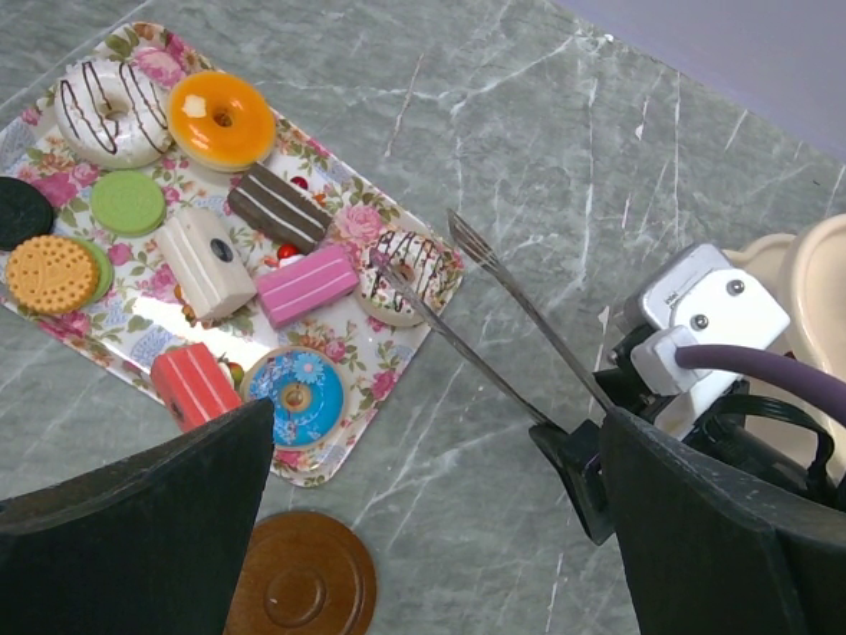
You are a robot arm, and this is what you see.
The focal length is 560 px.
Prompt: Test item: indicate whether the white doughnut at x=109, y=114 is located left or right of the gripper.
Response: Left.

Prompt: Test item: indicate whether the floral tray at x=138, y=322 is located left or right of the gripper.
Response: Left.

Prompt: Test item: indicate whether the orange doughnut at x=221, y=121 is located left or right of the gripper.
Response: Left.

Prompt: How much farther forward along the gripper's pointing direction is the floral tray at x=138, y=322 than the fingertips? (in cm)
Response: 16.4 cm.

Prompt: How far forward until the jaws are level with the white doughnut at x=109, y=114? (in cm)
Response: 26.2 cm.

